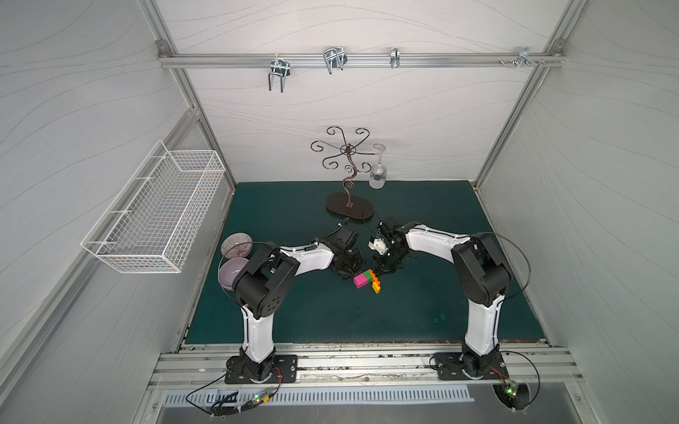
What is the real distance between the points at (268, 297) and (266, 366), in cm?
28.3
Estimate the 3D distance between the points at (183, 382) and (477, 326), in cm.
80.8
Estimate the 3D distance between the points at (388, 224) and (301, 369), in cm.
50.4
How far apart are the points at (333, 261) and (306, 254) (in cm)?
14.5
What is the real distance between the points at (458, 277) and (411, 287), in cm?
36.1
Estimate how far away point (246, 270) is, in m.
0.53
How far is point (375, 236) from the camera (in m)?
0.93
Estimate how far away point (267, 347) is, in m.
0.63
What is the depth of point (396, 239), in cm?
73.8
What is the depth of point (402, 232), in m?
0.72
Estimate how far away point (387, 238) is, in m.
0.83
